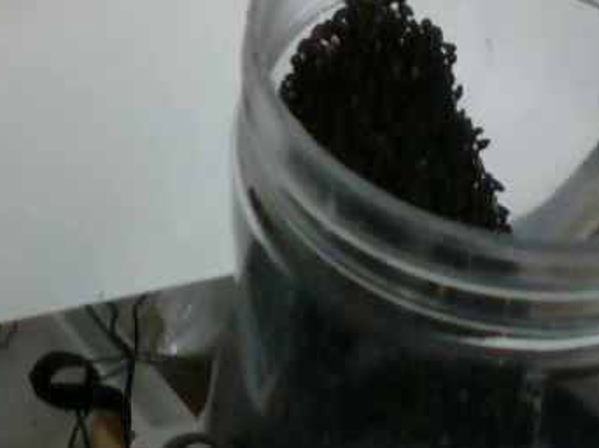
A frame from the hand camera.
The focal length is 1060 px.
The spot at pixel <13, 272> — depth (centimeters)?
40.2 centimeters

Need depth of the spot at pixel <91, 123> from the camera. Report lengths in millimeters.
378 millimeters

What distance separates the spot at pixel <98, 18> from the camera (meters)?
0.347 meters

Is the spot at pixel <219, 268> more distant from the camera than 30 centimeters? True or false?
True

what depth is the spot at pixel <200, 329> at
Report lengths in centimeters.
170.8 centimeters

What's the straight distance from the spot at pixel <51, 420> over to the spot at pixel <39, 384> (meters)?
0.980 meters

